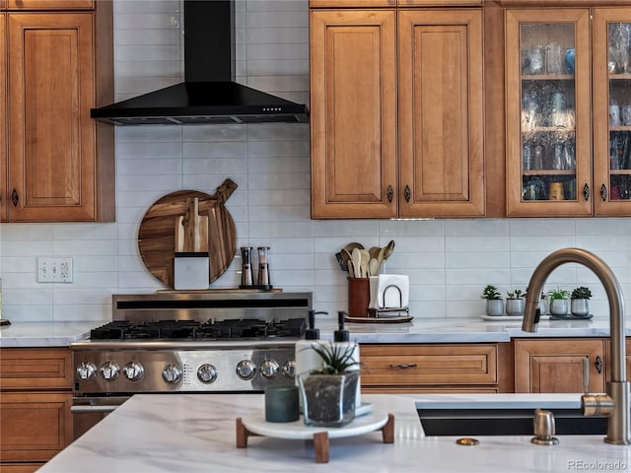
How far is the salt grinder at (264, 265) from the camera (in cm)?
412.5
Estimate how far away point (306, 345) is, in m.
1.760
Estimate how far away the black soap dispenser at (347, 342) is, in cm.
175.2
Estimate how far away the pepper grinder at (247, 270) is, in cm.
414.8
